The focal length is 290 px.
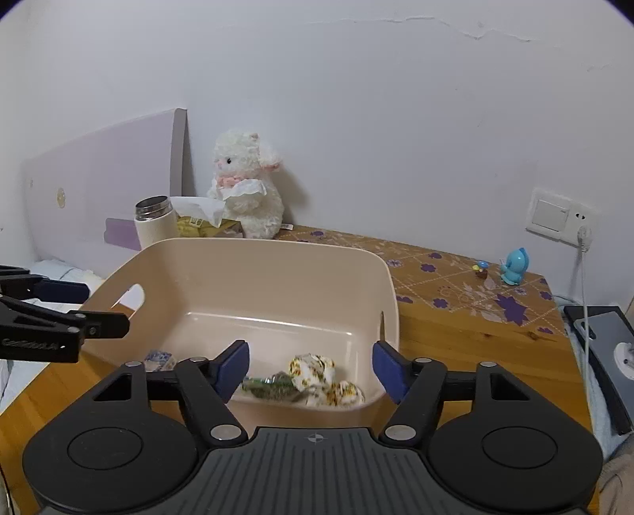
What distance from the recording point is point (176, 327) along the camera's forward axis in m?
0.38

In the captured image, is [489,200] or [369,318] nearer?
[369,318]

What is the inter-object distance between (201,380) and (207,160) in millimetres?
703

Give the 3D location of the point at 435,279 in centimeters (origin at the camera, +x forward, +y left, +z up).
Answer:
(48.2, -20.9, -0.3)

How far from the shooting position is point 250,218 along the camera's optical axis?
21.67 inches

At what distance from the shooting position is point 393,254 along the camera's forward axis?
0.56 meters

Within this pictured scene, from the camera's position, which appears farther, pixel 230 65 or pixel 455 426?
pixel 230 65

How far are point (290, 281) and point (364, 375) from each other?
14.0cm

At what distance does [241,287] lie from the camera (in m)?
0.37

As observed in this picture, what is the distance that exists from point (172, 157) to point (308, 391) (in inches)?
24.95

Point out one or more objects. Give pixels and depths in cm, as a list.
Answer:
- blue-and-white patterned box [159,360]: 30.0 cm
- yellow floral scrunchie [327,380]: 26.3 cm
- beige plastic bin [277,247]: 33.7 cm
- small blue figurine [516,272]: 44.7 cm

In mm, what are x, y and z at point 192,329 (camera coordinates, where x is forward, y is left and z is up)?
(380, 167, -71)

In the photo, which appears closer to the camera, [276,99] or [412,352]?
[412,352]

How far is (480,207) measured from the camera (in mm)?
493

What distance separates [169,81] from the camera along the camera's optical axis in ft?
1.87

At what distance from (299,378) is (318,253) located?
0.460 ft

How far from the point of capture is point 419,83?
41.8cm

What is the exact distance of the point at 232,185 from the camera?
1.764 ft
